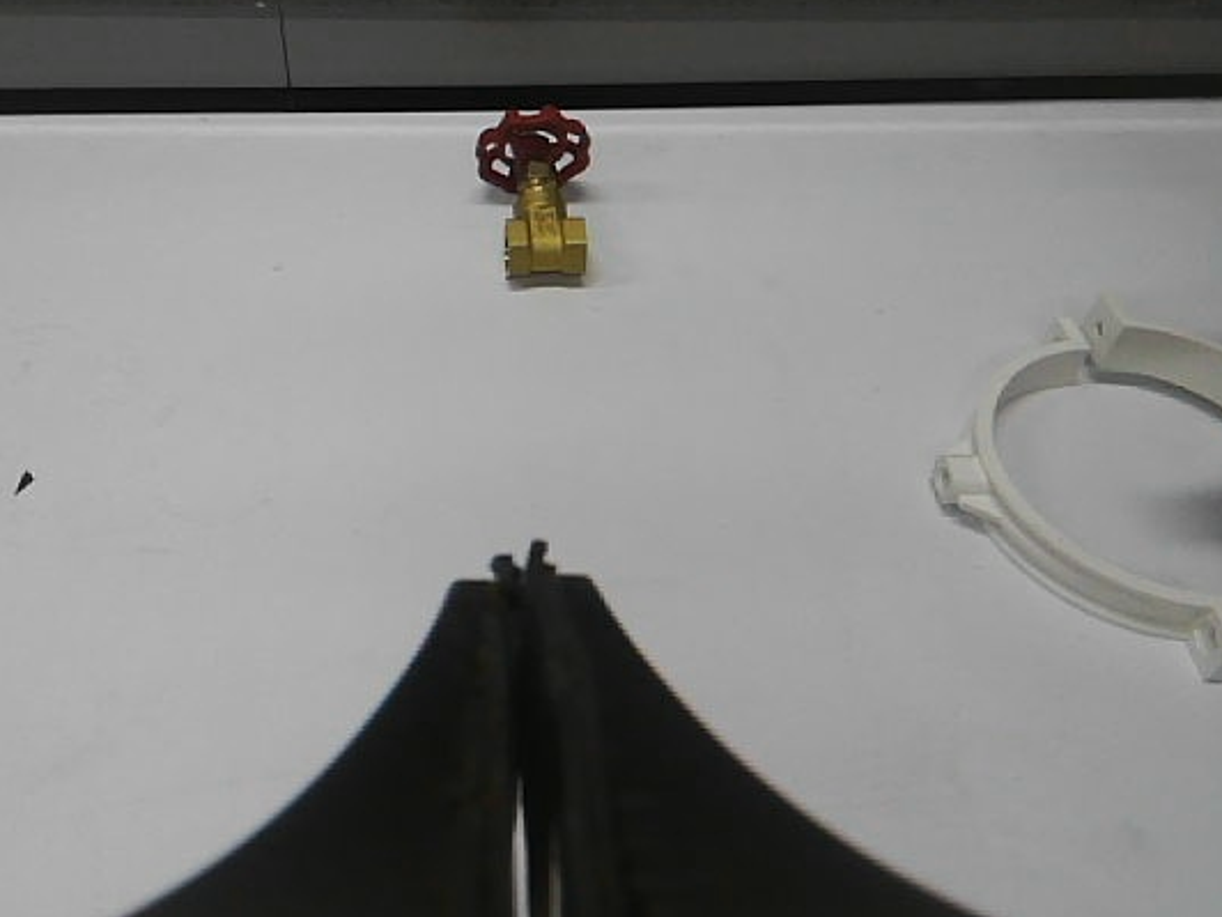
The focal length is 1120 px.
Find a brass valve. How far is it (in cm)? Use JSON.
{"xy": [529, 152], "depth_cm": 50.1}
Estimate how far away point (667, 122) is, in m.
0.572
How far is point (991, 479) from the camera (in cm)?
39.8
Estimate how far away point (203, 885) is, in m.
0.066
